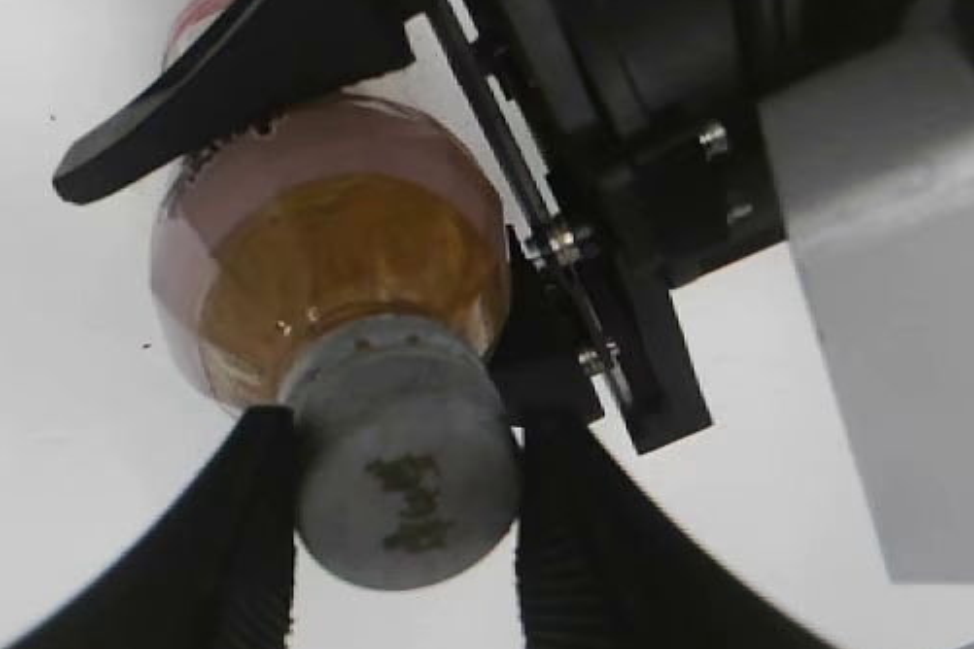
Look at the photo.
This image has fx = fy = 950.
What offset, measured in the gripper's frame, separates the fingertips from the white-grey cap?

Left: 0.000m; up: 0.008m; back: 0.008m

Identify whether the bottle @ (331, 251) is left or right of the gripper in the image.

Left

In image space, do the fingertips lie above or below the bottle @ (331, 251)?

Below

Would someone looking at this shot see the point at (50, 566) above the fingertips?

No

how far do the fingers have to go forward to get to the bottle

0.028m

